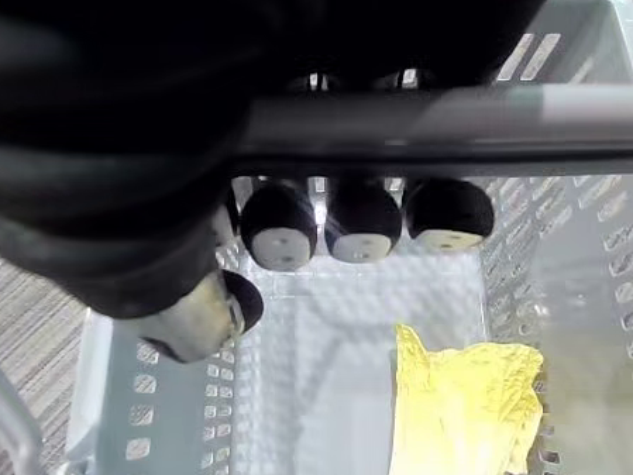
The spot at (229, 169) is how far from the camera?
I'd estimate 0.072 m.
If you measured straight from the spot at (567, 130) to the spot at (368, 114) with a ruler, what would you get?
About 0.035 m.
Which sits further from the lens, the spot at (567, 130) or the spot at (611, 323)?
That's the spot at (611, 323).
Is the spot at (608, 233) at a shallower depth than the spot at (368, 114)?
no
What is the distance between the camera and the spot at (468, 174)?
It's about 0.091 m away.
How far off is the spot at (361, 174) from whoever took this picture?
It's 0.090 m away.
